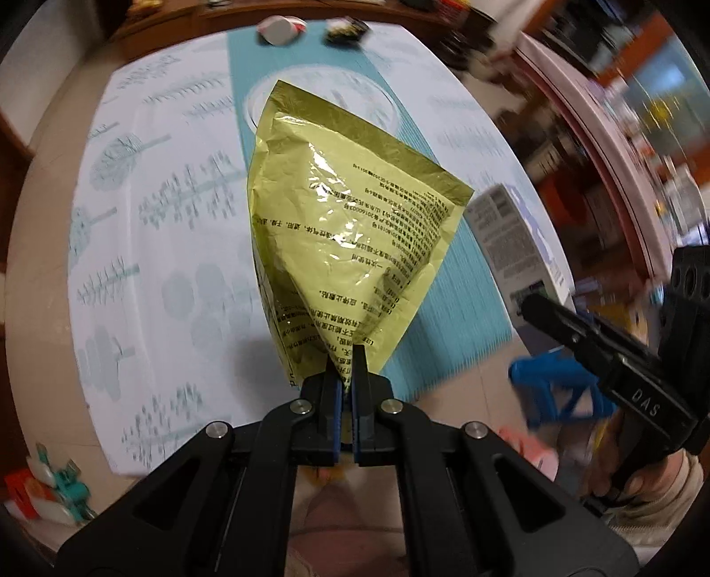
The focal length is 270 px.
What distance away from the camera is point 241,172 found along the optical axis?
250mm

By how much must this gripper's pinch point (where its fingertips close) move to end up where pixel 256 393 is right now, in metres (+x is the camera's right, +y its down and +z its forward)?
(-0.076, 0.057, 0.070)

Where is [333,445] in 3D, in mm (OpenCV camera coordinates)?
(-4, 46, 66)

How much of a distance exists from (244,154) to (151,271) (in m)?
0.155

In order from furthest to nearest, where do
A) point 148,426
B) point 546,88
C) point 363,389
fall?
point 546,88
point 148,426
point 363,389

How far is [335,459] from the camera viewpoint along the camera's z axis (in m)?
0.065

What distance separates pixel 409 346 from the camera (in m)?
0.237

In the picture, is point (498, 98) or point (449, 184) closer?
point (449, 184)

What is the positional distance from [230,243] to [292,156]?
5.91 inches

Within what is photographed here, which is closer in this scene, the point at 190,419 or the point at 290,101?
the point at 290,101

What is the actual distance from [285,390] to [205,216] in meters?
0.176

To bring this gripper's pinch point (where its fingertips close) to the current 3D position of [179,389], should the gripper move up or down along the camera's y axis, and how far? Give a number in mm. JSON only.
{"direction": "down", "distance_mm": 57}

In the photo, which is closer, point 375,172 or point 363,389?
point 363,389

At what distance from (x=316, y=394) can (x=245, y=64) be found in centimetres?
45.6

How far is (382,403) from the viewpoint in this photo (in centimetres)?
7.9

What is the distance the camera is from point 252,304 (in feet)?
0.721

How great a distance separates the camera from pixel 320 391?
0.291 ft

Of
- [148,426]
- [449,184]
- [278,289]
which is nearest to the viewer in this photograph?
[278,289]

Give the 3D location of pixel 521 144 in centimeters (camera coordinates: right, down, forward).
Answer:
(107.0, -84.9, 129.9)

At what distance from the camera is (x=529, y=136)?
1232 millimetres

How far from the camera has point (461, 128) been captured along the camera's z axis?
0.341m

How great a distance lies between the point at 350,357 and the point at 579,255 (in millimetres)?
2017

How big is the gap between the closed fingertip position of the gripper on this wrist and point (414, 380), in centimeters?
12.7

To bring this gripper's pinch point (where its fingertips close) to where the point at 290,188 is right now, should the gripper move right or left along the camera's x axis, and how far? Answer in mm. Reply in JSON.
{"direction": "left", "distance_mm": 23}

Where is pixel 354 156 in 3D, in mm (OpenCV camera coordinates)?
(2, -56, 115)

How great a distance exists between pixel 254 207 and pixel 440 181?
92 mm

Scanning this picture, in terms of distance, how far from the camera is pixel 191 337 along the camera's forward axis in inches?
7.90
